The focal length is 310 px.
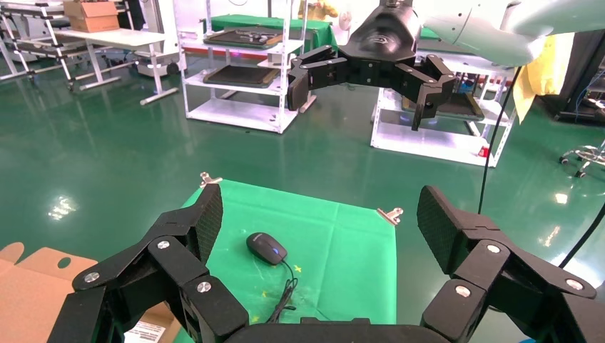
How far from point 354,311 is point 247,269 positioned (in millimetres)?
248

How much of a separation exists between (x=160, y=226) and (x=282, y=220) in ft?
2.40

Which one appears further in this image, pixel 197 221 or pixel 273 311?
pixel 273 311

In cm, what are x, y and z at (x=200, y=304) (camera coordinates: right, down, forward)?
(-2.7, 3.4, 8.1)

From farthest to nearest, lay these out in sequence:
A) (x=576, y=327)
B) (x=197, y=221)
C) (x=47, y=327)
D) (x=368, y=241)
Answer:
(x=368, y=241), (x=47, y=327), (x=197, y=221), (x=576, y=327)

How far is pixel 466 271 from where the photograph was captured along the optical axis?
92mm

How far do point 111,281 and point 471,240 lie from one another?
12.1cm

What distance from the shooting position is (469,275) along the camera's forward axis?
0.09m

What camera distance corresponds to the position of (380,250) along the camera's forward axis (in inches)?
30.39

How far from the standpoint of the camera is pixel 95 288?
3.43 inches

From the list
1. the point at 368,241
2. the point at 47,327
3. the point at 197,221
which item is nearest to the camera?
the point at 197,221

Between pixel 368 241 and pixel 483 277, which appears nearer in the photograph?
pixel 483 277

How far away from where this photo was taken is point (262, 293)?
25.48 inches

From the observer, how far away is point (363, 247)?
0.78 metres

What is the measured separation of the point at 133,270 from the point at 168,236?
1.5cm

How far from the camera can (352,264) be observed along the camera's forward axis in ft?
2.38

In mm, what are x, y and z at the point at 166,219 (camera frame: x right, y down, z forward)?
(-55, 18, 124)

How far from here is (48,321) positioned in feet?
1.89

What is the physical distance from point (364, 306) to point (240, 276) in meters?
0.27

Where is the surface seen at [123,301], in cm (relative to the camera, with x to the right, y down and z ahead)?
(-5.6, 3.9, 9.5)

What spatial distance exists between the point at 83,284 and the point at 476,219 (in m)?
0.14

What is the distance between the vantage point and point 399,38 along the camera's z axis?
0.32 meters

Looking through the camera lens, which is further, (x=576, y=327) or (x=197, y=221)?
(x=197, y=221)
